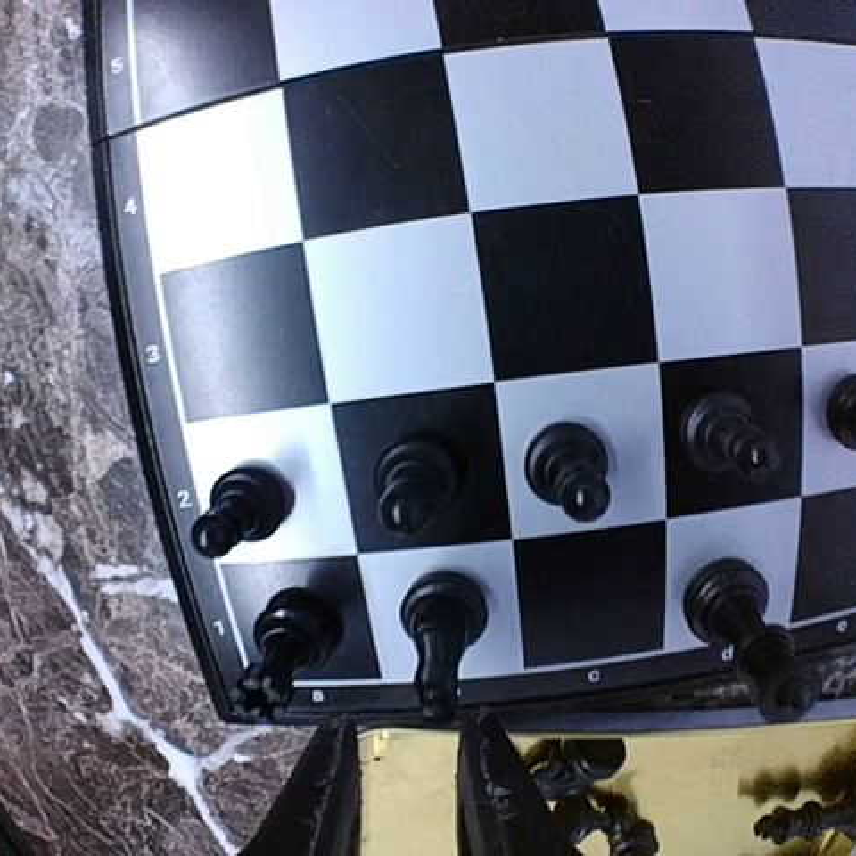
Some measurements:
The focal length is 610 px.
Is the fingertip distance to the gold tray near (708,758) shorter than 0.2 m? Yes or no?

Yes.

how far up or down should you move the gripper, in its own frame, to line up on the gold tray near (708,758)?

0.060 m down.

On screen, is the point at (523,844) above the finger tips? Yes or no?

No.

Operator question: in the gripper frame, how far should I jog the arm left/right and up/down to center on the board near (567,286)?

0.029 m right / 0.065 m up.

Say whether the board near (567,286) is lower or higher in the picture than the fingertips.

Higher.

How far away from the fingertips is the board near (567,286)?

About 0.084 m.

